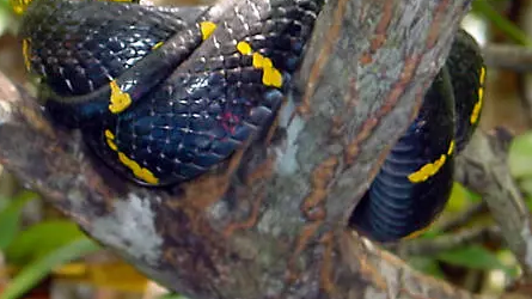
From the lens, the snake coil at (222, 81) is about forty-five centimetres away.
